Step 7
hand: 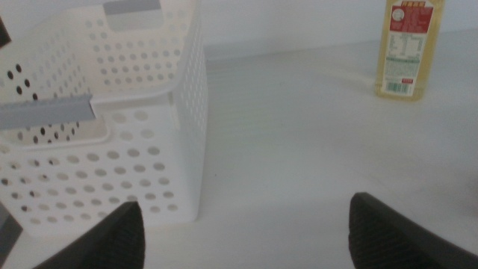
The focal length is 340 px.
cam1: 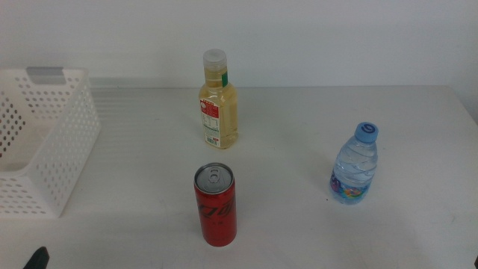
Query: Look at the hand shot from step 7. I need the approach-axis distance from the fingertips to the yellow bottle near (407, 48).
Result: About 31 cm.
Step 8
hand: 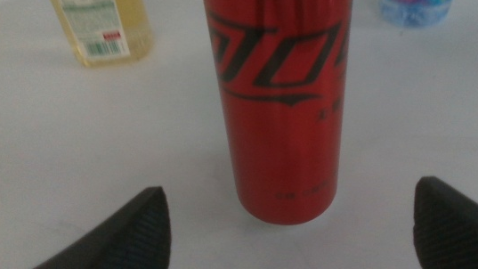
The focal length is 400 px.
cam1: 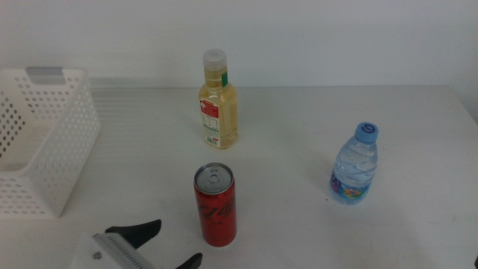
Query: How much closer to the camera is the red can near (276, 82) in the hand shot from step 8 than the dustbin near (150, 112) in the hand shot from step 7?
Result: 8 cm.
